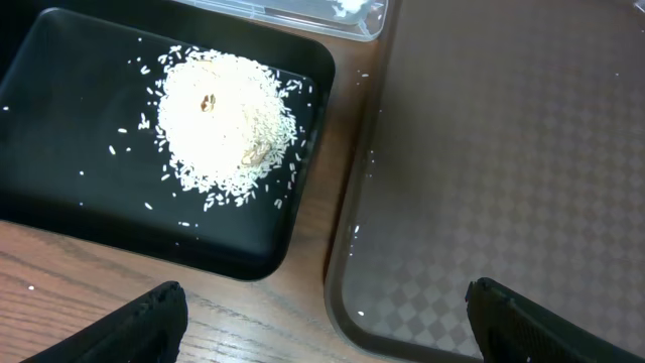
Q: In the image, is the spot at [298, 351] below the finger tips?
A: Yes.
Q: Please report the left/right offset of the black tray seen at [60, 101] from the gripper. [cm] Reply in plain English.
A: To line the gripper up with the black tray seen at [60, 101], it needs to move 21.5 centimetres left.
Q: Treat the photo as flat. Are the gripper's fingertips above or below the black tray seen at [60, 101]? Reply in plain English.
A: In the photo, the gripper's fingertips are below the black tray seen at [60, 101].
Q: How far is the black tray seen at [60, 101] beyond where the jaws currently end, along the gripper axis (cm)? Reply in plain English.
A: The remaining forward travel before the fingers are even with the black tray seen at [60, 101] is 19.4 centimetres.
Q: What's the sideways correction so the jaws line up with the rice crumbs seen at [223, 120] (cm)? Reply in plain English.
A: Centering the tool tip on the rice crumbs seen at [223, 120] calls for a sideways translation of 8.3 centimetres left.
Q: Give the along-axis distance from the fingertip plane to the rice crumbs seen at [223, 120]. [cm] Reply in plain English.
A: The axial distance from the jaws to the rice crumbs seen at [223, 120] is 19.3 centimetres.
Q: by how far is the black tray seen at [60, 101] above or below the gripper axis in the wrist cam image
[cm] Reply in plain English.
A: In the end effector's frame, the black tray seen at [60, 101]'s up/down displacement from the approach line is 1.6 centimetres up.
